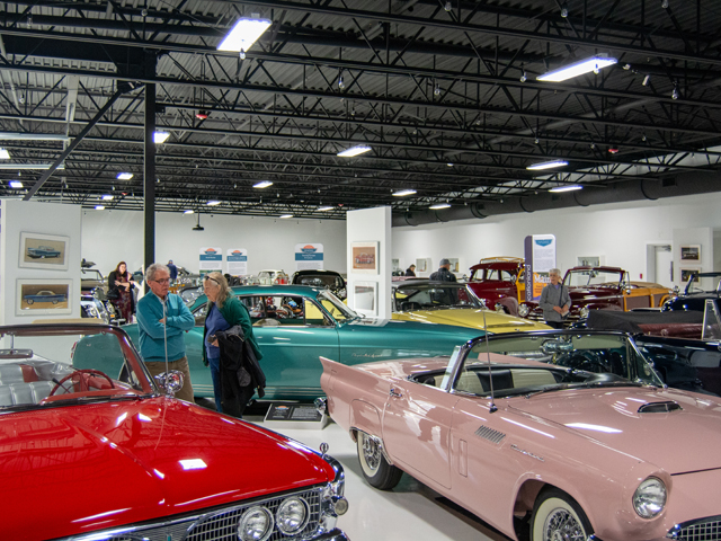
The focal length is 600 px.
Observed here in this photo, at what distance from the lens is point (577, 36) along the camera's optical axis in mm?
9104

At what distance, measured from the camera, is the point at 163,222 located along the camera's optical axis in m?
32.5

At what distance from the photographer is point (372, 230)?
10.8 metres

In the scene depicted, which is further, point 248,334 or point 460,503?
point 248,334

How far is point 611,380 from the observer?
370cm

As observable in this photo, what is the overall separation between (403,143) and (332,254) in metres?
21.9

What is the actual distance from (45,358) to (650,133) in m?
18.4

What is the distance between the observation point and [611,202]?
21.6 m

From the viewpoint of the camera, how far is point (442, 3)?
8.14 metres

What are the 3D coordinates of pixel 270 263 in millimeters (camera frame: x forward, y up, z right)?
(34701, 429, -5258)

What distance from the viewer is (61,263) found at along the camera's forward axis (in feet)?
24.4

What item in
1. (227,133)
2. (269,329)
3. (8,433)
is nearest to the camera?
(8,433)

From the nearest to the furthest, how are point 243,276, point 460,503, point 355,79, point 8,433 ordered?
point 8,433
point 460,503
point 355,79
point 243,276

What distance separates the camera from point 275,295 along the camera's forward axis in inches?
274

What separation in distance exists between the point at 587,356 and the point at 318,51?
8943 millimetres

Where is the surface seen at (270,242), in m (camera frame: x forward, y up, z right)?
(34.92, 1.63, -5.29)

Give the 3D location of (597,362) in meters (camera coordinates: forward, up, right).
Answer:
(4.12, -0.62, 1.60)

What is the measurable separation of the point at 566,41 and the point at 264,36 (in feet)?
15.7

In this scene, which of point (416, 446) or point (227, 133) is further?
point (227, 133)

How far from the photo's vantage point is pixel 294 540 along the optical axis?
222cm

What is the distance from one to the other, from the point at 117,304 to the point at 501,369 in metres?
11.8

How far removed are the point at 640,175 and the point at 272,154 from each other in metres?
12.6

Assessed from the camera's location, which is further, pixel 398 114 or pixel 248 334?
pixel 398 114
